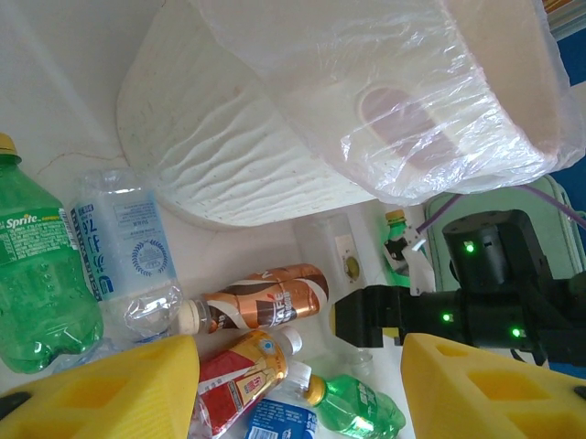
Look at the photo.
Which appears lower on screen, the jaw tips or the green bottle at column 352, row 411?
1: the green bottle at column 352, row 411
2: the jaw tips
1
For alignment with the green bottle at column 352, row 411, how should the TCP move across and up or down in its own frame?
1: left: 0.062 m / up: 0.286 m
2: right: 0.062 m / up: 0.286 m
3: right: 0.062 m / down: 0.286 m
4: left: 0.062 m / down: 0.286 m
3
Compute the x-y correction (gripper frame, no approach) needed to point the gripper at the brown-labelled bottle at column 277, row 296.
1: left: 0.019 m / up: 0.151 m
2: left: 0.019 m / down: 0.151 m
2
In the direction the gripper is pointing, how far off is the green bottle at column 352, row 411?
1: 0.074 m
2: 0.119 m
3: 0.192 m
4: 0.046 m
3
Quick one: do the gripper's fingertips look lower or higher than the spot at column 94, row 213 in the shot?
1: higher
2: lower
2
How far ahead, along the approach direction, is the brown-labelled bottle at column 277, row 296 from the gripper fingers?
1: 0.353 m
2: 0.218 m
2
